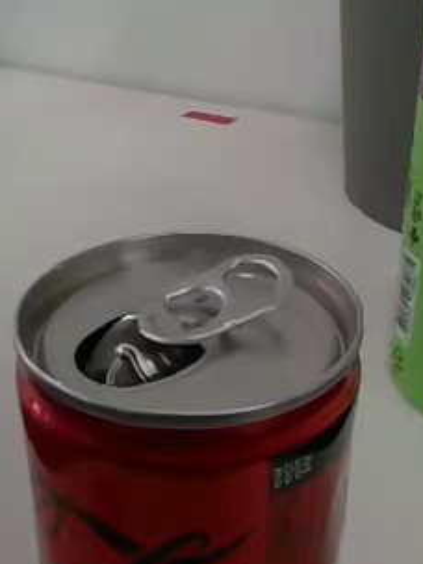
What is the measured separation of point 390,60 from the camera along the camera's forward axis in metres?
0.340

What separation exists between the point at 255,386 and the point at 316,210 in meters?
0.322

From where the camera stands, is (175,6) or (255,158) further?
(175,6)

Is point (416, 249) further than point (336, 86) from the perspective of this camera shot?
No

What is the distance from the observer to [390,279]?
0.337 metres

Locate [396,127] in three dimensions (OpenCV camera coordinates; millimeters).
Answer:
(91, -77, 353)

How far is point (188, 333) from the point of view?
0.344 feet

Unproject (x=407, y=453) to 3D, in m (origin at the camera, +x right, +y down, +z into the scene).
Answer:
(0.062, 0.053, 0.236)

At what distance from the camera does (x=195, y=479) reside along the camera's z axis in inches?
3.66

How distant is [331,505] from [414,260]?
13.5 centimetres

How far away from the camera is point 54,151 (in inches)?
19.71

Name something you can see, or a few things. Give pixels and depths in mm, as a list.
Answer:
- small red can (193, 503): 95 mm

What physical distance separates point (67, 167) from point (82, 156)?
0.023 metres

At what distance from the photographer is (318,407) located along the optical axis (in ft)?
0.317

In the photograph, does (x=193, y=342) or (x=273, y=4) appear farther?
(x=273, y=4)

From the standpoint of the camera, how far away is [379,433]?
0.801ft

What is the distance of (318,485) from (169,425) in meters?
0.026

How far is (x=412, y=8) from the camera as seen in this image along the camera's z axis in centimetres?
31.8
